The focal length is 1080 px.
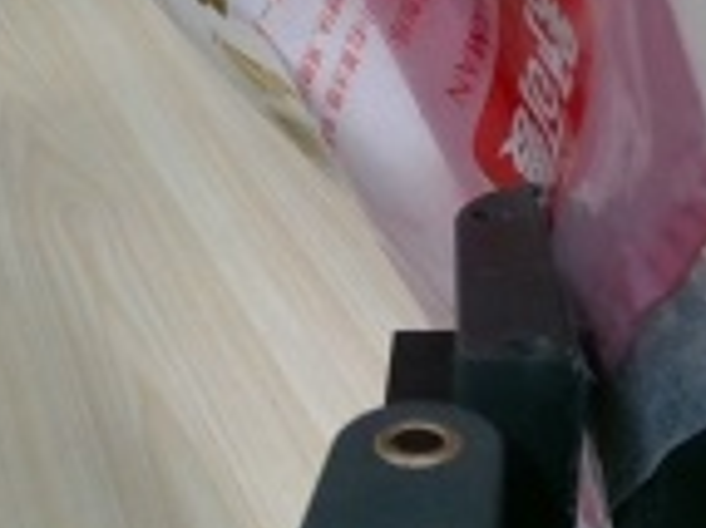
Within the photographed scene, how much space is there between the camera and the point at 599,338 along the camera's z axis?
0.09 metres

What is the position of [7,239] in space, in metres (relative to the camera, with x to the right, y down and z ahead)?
(-0.127, -0.010, 0.415)

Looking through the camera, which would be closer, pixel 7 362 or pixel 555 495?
pixel 555 495

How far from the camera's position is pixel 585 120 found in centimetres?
9.5

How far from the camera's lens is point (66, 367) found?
1.184 feet

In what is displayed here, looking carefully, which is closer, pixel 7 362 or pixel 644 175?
pixel 644 175

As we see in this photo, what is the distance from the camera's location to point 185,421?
33.3 centimetres

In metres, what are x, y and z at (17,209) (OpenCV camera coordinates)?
(-0.126, -0.021, 0.424)

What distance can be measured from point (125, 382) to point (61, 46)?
213mm

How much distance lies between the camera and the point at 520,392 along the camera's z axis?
8.0cm

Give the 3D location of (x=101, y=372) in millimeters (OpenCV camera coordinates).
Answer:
(-79, 34, 356)

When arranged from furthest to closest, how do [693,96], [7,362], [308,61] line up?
1. [7,362]
2. [308,61]
3. [693,96]

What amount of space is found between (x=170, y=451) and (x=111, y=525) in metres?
0.03

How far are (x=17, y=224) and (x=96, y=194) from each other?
0.03 meters

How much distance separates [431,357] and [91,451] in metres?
0.26

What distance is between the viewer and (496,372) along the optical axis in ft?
0.26

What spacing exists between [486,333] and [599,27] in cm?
2.8

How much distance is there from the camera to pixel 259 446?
319mm

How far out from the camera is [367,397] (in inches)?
12.64

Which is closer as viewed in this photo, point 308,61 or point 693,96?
point 693,96

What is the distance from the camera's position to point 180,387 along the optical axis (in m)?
0.34

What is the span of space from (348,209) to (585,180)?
0.28 metres

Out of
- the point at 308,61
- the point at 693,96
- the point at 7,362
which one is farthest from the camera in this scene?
the point at 7,362
